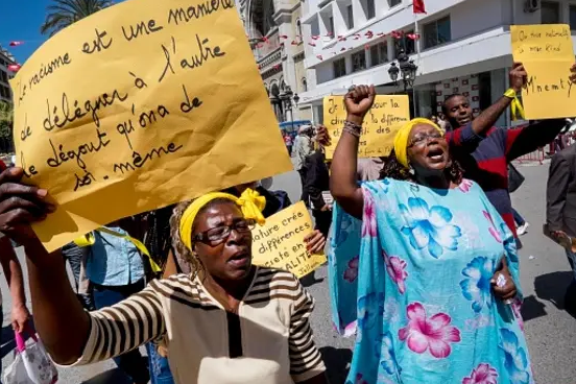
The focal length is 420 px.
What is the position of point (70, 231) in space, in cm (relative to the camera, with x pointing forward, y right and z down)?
(106, -55, 10)

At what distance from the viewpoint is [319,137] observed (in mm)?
4064

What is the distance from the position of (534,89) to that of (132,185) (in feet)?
8.26

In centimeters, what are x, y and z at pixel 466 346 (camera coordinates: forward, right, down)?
(176, 76, 66)

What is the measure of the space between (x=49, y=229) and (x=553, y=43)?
309cm

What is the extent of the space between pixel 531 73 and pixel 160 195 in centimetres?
251

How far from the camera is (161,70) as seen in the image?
1.09 m

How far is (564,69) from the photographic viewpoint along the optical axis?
267cm

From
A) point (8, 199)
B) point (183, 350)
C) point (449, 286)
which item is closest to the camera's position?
point (8, 199)

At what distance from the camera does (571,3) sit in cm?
2096

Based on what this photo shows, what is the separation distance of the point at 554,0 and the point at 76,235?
25313 millimetres

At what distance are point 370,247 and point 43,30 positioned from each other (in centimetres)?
2922

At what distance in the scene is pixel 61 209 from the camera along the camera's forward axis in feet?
3.48

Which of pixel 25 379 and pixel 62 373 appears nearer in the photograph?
pixel 25 379

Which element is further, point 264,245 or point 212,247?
point 264,245

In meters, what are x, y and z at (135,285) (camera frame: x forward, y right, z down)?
(2.95, -1.07, 0.66)

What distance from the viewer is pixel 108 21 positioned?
1.07 metres

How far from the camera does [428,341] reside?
1.78m

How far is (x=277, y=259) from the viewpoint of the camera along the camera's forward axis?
2.87m

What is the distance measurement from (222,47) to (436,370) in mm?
1544

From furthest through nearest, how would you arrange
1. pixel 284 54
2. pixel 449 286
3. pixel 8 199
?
pixel 284 54
pixel 449 286
pixel 8 199

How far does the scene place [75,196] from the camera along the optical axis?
107 centimetres

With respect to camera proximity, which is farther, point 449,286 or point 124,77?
point 449,286
